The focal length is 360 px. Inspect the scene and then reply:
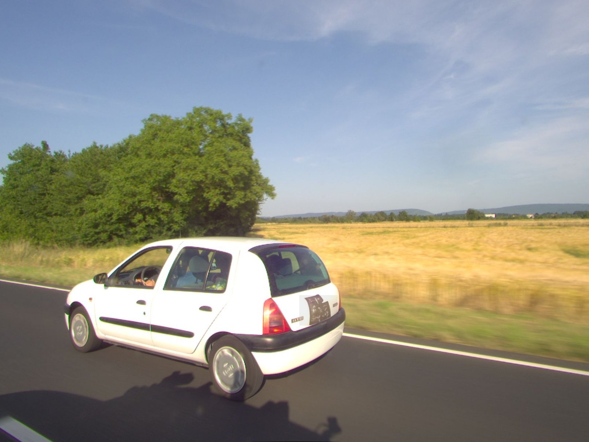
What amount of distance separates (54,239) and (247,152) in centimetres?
1605

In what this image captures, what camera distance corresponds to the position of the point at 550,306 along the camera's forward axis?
279 inches

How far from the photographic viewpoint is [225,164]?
25.5 m

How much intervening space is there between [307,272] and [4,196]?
45.1m

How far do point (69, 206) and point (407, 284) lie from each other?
1288 inches

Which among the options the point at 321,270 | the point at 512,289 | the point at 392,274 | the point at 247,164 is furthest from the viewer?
the point at 247,164

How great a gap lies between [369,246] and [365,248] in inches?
76.0

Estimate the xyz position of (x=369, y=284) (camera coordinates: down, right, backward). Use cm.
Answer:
(158, 194, -935)

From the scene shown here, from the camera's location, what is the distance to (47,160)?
1449 inches

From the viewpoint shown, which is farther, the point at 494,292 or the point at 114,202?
the point at 114,202

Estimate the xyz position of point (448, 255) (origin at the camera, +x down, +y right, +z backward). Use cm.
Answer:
(158, 735, -1724)

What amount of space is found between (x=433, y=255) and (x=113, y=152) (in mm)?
29970

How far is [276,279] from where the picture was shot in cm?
407

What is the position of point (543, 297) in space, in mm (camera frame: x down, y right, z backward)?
(1487, 5001, -7257)

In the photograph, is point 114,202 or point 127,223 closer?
point 114,202

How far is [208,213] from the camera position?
33653mm

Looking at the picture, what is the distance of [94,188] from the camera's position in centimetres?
3213

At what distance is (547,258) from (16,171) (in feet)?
150

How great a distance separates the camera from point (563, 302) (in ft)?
23.4

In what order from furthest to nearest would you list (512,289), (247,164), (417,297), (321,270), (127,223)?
(127,223) > (247,164) > (417,297) > (512,289) > (321,270)

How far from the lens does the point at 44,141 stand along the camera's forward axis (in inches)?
1574

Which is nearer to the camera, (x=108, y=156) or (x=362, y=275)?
(x=362, y=275)

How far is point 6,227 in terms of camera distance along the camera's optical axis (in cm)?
2659
